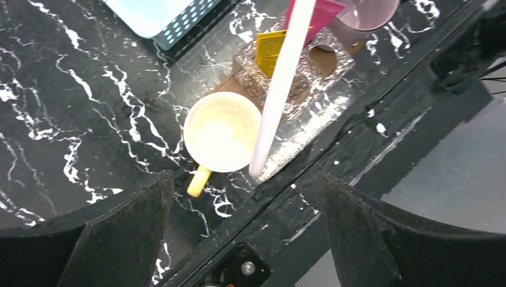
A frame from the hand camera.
Query: How far left/right must the TCP travel to sit in line with the cream ceramic mug at (222, 122)?
[A] 1.0 in right
[B] 1.0 in left
Result: B
Query: Check the distance from my fingertips to the toothbrush.
[A] 1.7 in
[B] 1.0 in
[C] 3.0 in
Result: C
Query: What is the remaining forward travel for the fingers to reach the purple cup?
[A] 4.9 in
[B] 10.0 in
[C] 2.4 in
[D] 20.5 in
Result: B
Query: how far left or right do the fingers have to go to be in line with the purple cup
[A] 5.9 in right
[B] 5.9 in left
Result: A
